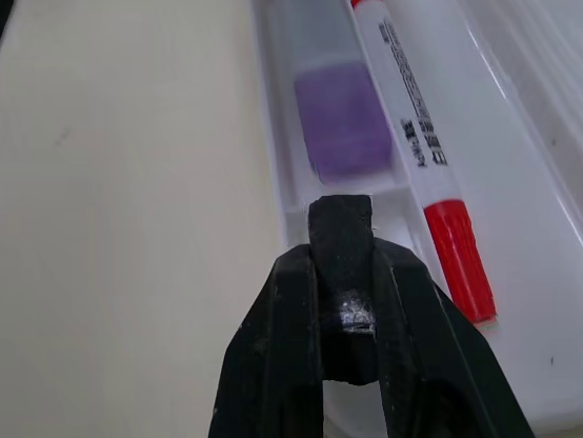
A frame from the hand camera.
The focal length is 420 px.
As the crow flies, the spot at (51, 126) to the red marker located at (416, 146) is 15.3 centimeters.
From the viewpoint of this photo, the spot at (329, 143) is 13.1 centimeters away.
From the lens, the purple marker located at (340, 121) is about 13.2 centimeters away.
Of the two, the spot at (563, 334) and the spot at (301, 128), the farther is the spot at (301, 128).
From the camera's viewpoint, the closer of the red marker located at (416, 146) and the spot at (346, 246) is the spot at (346, 246).
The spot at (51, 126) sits 18.0 centimeters from the camera.
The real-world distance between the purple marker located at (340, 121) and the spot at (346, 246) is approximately 5.6 centimeters.
